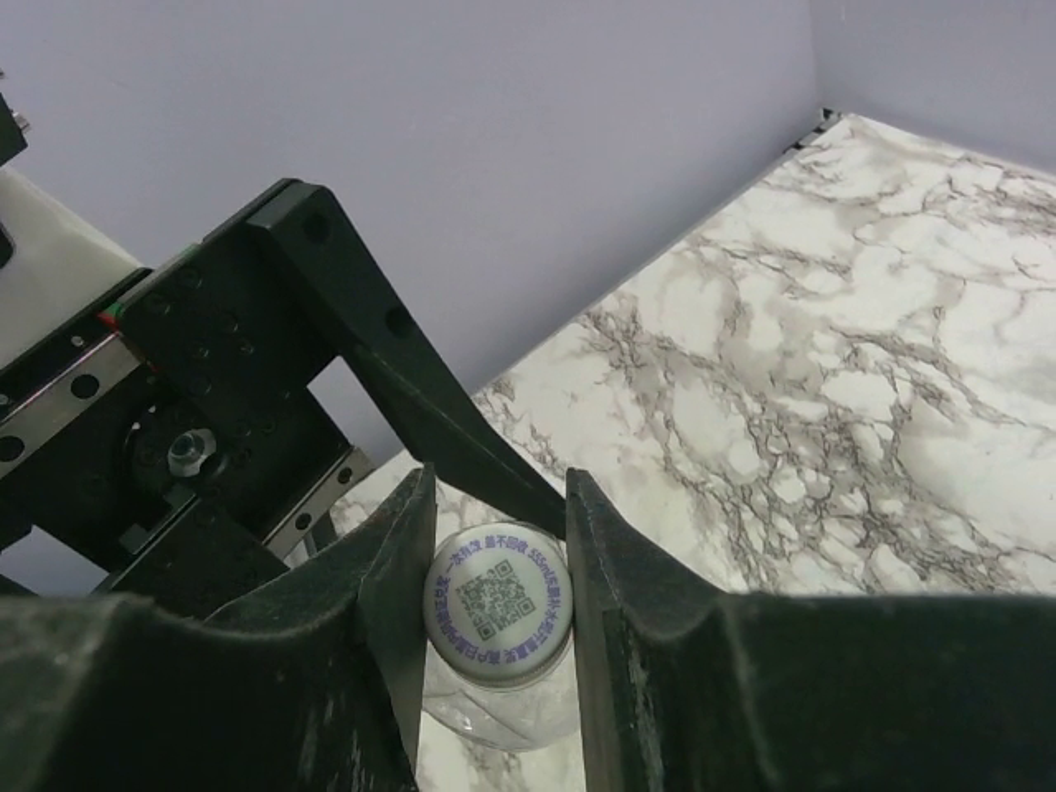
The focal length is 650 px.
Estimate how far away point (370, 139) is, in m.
0.530
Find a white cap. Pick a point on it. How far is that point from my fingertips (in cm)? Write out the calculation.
Where the fingertips would meet: pixel (507, 485), depth ≈ 14.9 cm
White cap: pixel (497, 603), depth ≈ 11.8 cm
Forward = object depth - fingertip depth = 11.8 - 14.9 = -3.1 cm
Right of the fingertips ≈ -0.1 cm
Down from the fingertips ≈ 1.7 cm
Total distance = sqrt(forward^2 + right^2 + down^2) = sqrt((-3.1)^2 + (-0.1)^2 + 1.7^2) = 3.5 cm
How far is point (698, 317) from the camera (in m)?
0.622
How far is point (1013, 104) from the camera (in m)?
0.542
